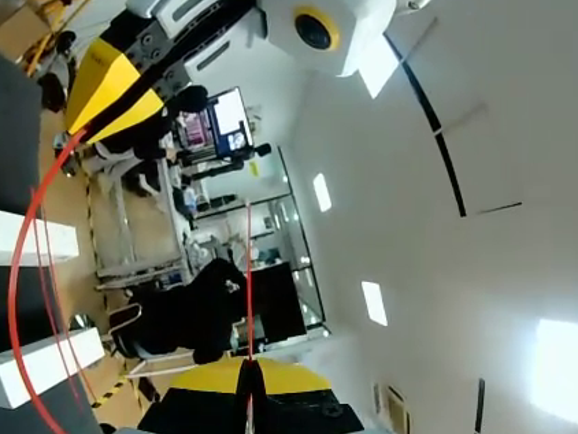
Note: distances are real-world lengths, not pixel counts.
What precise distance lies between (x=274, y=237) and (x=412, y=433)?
4137 millimetres

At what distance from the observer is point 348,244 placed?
4.360 metres

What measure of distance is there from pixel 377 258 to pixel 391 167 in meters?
1.267

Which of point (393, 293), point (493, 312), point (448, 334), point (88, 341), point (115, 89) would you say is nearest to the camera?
point (115, 89)

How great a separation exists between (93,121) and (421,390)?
357.3cm

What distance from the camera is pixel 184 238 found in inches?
77.78

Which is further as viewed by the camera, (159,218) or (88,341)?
(159,218)

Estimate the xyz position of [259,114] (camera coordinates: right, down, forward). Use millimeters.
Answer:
(-457, -1722, 4609)

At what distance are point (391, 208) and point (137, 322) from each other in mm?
2474

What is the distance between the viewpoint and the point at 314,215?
539.4 centimetres

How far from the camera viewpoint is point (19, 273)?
364 millimetres

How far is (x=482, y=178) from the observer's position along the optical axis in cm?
147.9

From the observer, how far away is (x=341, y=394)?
442.6 centimetres

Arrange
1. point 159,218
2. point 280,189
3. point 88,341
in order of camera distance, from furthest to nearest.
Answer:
point 280,189
point 159,218
point 88,341

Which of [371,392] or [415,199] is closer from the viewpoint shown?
[415,199]

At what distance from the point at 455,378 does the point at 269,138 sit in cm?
515.1

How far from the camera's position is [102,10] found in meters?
1.533

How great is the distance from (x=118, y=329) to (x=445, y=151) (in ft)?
7.630

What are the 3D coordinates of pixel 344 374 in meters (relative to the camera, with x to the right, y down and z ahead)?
(1.066, 2.764, 4.544)

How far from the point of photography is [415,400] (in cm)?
271.2

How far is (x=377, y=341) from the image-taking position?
382.8 centimetres

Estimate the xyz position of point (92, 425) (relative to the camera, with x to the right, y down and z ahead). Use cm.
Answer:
(-42.3, 46.5, 40.4)

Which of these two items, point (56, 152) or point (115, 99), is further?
point (56, 152)
